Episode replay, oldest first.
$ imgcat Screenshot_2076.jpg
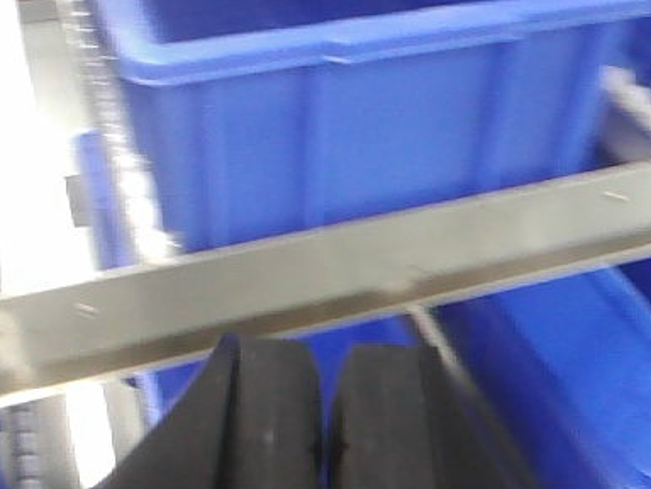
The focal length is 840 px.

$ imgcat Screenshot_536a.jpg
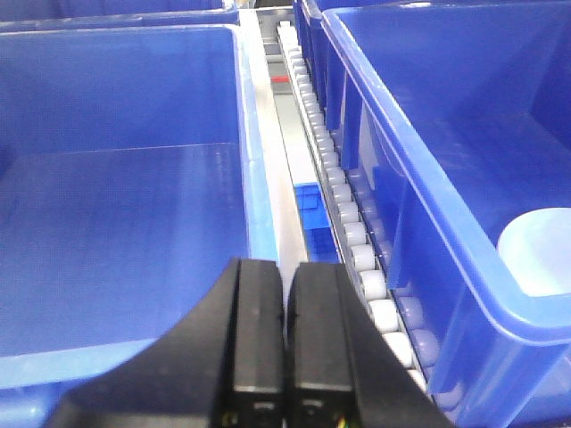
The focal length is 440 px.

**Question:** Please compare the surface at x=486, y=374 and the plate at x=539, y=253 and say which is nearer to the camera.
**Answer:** the surface at x=486, y=374

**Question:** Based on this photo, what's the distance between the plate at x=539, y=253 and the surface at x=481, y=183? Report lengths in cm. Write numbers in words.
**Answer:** twelve centimetres

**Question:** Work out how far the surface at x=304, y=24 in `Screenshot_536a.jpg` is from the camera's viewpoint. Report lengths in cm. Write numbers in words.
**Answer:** seventy centimetres

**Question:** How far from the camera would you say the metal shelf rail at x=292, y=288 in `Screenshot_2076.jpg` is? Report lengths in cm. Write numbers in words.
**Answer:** sixty-one centimetres

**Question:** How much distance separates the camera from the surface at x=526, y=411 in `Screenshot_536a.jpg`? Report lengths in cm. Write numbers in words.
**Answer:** twenty-nine centimetres

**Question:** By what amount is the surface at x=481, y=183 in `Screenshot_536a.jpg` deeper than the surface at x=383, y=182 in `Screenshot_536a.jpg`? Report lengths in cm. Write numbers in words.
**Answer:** fifteen centimetres

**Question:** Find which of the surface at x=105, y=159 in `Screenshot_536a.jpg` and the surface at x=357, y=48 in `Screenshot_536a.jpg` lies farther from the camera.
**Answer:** the surface at x=105, y=159 in `Screenshot_536a.jpg`

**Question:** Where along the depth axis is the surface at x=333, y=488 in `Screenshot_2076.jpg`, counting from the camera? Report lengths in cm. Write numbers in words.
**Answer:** nine centimetres

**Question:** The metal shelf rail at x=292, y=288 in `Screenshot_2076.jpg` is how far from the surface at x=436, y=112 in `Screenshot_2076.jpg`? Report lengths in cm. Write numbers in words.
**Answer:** sixteen centimetres

